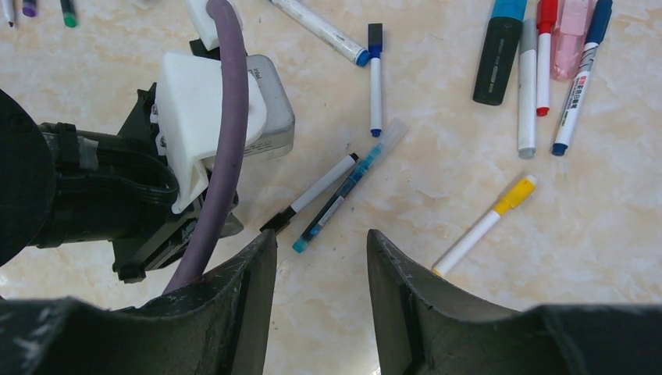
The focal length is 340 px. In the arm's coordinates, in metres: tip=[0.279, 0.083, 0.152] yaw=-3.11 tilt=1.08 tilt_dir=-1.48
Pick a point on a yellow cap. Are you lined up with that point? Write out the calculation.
Yellow cap: pixel (522, 189)
Spot straight below the gripper: (343, 247)
Gap right in the image: about 0.141 m
Gap up in the image: about 0.045 m
Image right, in the arm's axes = (cos(yaw), sin(yaw)) = (cos(-3.11), sin(-3.11)) = (-1.000, -0.032)
Image up, in the arm's axes = (-sin(yaw), cos(yaw)) = (0.032, -1.000)
Move = gap right * image right + gap up * image up = 0.141 * (-1.000, -0.032) + 0.045 * (0.032, -1.000) = (-0.140, -0.050) m
Target = tip + move = (0.279, 0.083) + (-0.140, -0.050) = (0.139, 0.033) m
Distance to move = sqrt((-0.140)^2 + (-0.050)^2) = 0.149 m
Lined up (within 0.02 m)? 0.149 >= 0.02, so no
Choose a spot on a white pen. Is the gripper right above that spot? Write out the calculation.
White pen: pixel (527, 44)
Spot straight below the gripper: (343, 247)
Gap right in the image: about 0.158 m
Gap up in the image: about 0.170 m
Image right, in the arm's axes = (cos(yaw), sin(yaw)) = (cos(-3.11), sin(-3.11)) = (-1.000, -0.032)
Image up, in the arm's axes = (-sin(yaw), cos(yaw)) = (0.032, -1.000)
Move = gap right * image right + gap up * image up = 0.158 * (-1.000, -0.032) + 0.170 * (0.032, -1.000) = (-0.153, -0.175) m
Target = tip + move = (0.279, 0.083) + (-0.153, -0.175) = (0.126, -0.092) m
Distance to move = sqrt((-0.153)^2 + (-0.175)^2) = 0.232 m
Lined up (within 0.02 m)? 0.232 >= 0.02, so no
